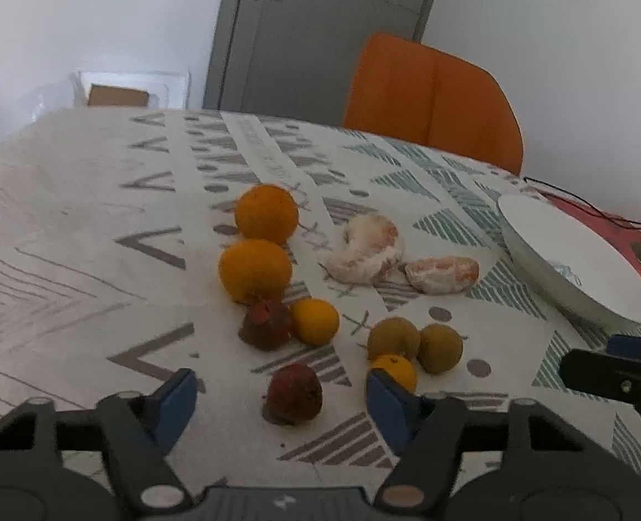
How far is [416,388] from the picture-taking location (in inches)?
8.12

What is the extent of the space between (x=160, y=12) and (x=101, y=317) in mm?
1591

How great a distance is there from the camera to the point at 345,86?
1725mm

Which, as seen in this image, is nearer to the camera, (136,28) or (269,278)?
(269,278)

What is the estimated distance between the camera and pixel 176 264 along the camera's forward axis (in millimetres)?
232

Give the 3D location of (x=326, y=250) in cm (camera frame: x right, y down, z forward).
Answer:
(0.4, -0.7, 29.1)

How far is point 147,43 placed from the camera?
1366mm

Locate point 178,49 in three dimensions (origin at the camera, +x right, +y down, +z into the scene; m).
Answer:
(-0.550, -0.856, 1.426)

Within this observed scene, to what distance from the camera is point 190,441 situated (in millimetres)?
148

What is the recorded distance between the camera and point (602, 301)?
35.8cm

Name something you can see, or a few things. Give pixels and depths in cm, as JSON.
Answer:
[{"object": "dark red fruit", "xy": [292, 394], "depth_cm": 16.3}, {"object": "patterned table", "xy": [28, 242], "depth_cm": 20.8}, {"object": "orange chair", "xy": [434, 101], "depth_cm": 86.4}, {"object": "grey door", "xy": [332, 5], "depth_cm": 148.8}]

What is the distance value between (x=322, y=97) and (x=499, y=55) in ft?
2.631

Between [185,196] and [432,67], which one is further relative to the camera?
[432,67]

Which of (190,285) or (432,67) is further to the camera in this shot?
(432,67)

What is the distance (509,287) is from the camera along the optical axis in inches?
12.45

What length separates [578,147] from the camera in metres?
0.979

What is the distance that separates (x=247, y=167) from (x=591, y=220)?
0.640 meters

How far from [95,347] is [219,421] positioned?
2.72 inches
